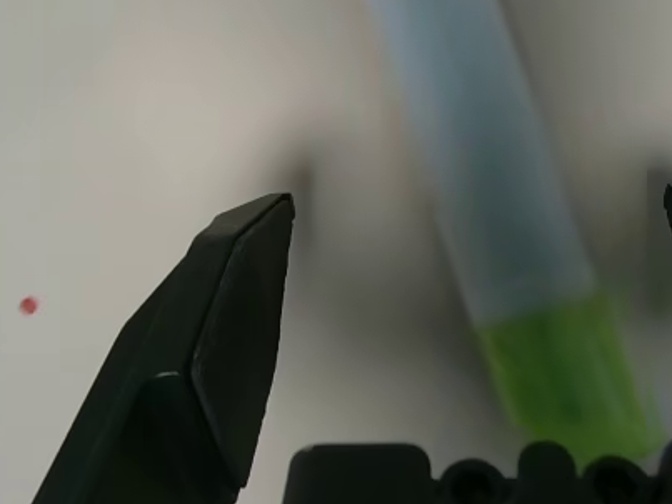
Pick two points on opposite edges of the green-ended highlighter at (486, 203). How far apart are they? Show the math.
Actual size ≈ 2.6 cm
Opposite edges: (439, 221), (559, 178)
Size in the image = √((559 - 439)² + (221 - 178)²) = 127 px
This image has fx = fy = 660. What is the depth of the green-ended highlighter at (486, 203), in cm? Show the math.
Distance = focal length · actual size / size in the image = 660 · 2.6 / 127 = 13.5 cm
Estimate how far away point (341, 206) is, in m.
0.140
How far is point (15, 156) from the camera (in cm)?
15.2
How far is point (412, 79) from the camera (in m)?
0.134
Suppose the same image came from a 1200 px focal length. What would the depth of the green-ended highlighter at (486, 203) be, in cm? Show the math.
Distance = focal length · actual size / size in the image = 1200 · 2.6 / 127 = 24.6 cm
